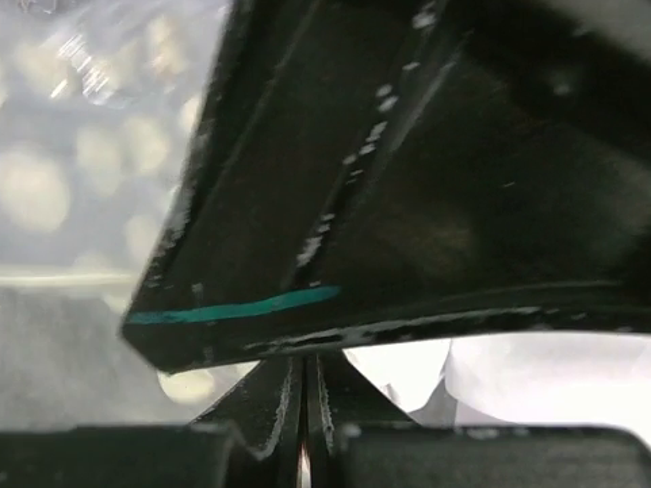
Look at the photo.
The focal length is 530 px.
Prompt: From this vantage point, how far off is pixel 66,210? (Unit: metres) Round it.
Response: ~0.34 m

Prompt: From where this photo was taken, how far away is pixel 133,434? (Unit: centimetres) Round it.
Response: ~3 cm

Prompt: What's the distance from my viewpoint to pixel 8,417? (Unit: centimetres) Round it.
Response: ~31 cm

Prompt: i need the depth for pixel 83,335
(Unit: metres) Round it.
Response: ~0.34 m

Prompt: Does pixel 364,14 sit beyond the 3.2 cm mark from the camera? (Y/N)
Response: Y

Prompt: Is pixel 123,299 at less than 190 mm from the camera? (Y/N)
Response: N

